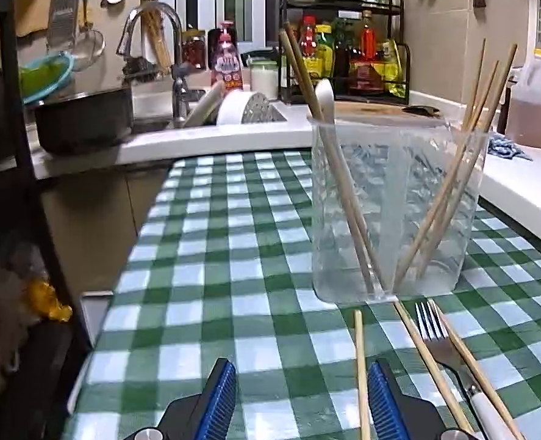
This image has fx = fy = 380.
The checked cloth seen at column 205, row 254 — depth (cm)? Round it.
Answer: 41
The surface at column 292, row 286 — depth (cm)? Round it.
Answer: 34
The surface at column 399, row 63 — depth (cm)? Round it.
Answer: 111
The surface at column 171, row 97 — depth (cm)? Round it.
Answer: 120
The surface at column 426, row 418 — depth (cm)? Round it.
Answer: 8
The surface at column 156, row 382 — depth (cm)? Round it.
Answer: 24
